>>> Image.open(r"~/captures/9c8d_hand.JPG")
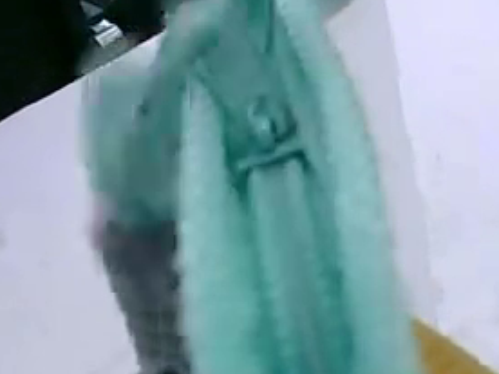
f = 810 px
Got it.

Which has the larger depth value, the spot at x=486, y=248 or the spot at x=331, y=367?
the spot at x=486, y=248
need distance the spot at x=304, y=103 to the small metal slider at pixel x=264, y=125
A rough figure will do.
6 millimeters
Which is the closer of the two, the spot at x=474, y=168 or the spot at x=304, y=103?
the spot at x=304, y=103
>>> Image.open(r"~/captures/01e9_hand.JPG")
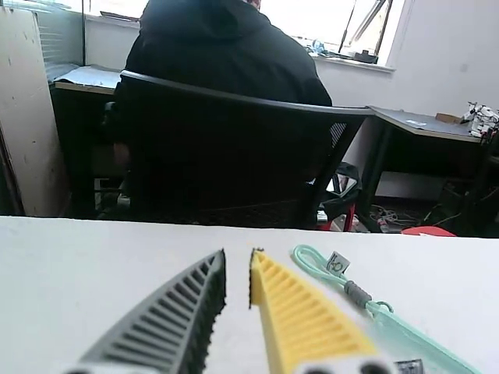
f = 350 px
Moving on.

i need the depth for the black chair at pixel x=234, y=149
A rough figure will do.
743 millimeters
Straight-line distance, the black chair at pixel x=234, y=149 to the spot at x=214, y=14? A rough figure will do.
303 millimeters
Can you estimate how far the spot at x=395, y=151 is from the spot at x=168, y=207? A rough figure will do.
2013 millimeters
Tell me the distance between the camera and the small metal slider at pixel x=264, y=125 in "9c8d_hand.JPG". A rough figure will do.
106 millimeters
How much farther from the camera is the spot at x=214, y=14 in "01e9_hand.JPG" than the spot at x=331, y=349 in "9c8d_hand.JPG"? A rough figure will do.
680 millimeters
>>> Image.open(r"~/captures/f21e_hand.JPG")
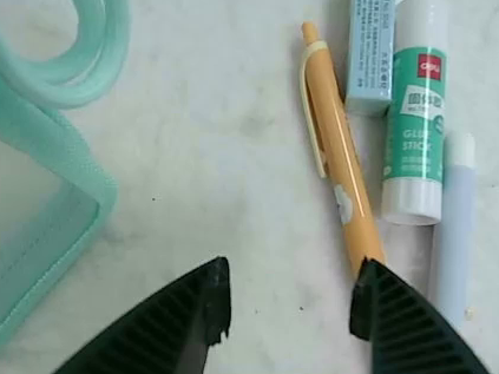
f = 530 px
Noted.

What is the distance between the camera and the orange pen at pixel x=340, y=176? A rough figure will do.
186 millimeters
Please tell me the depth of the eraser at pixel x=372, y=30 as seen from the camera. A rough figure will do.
190 millimeters
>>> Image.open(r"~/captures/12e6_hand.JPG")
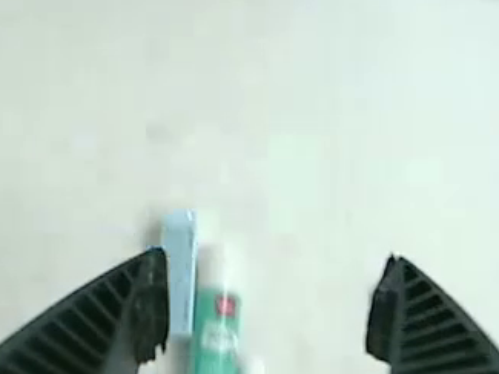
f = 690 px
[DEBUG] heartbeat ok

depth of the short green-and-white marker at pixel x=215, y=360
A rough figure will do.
279 millimeters
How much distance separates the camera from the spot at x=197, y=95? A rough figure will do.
361 millimeters
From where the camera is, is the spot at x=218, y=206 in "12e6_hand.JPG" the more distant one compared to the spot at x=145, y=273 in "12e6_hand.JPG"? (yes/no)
yes
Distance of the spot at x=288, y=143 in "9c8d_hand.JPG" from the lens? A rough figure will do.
105 millimeters
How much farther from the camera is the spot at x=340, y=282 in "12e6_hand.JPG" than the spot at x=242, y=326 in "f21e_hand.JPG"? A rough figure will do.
143 millimeters
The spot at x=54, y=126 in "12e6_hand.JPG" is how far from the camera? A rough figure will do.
336 millimeters
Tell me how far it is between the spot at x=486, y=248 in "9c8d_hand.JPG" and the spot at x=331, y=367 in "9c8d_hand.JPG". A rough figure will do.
258 millimeters
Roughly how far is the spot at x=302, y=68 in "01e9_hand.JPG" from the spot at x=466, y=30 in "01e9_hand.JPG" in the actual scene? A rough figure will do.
2200 millimeters
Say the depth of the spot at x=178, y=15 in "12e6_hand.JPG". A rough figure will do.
384 millimeters
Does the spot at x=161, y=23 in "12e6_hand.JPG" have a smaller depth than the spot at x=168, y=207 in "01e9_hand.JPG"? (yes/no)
yes
